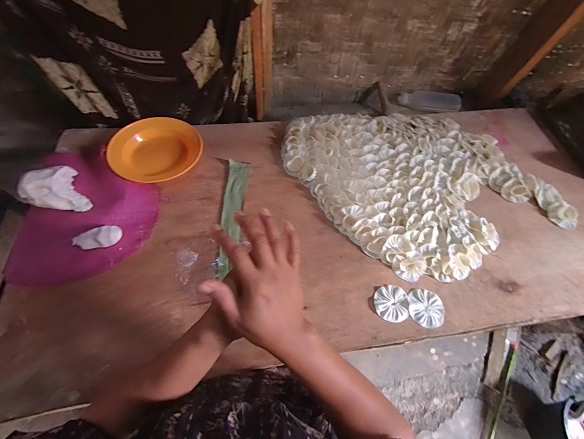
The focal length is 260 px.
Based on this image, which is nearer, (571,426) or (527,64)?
(527,64)

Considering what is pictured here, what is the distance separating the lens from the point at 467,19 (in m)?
0.78

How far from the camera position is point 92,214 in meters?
0.58

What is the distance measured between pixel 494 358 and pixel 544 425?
314 millimetres

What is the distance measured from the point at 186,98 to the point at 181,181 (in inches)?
9.70

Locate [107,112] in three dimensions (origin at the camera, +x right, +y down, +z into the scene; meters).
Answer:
(-0.504, -0.293, 0.701)

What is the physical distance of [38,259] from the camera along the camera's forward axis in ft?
1.70

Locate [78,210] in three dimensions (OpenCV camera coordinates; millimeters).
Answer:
(-483, -21, 579)

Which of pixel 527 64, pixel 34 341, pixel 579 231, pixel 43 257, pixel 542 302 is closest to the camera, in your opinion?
pixel 34 341

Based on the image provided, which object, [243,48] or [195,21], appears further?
[243,48]

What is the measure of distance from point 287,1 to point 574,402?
1.92 m

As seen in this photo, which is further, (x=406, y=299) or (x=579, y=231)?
(x=579, y=231)

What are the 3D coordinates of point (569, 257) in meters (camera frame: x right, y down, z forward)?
(0.691, 0.094, 0.638)

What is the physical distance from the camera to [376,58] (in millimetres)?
861

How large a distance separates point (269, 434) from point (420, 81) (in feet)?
3.69

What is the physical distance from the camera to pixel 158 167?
71.0 cm

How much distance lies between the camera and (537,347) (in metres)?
1.43

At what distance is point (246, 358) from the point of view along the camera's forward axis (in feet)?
1.58

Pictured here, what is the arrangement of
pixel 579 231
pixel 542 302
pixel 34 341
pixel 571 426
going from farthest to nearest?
pixel 571 426 > pixel 579 231 > pixel 542 302 > pixel 34 341

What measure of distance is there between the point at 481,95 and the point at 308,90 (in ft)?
2.18

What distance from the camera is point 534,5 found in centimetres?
76.0

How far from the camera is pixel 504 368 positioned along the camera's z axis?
1359mm

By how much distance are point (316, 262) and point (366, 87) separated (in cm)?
72.4
